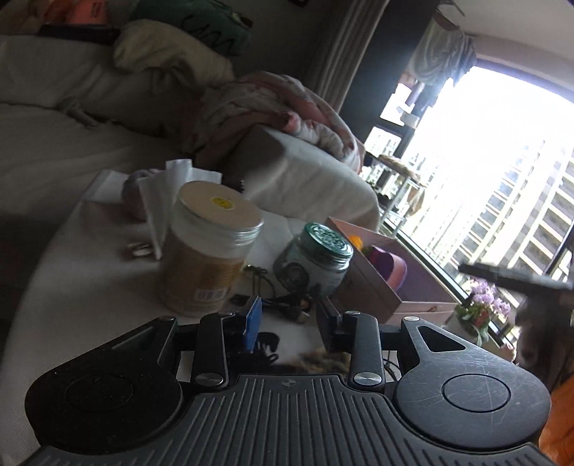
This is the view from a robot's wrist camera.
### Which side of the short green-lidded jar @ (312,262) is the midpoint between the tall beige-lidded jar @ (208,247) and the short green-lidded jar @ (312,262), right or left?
Left

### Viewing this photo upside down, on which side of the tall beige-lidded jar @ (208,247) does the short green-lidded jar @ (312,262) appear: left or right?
Left

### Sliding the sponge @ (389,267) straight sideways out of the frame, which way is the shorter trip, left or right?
Right

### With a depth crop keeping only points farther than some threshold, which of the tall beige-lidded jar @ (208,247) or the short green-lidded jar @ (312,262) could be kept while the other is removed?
The short green-lidded jar

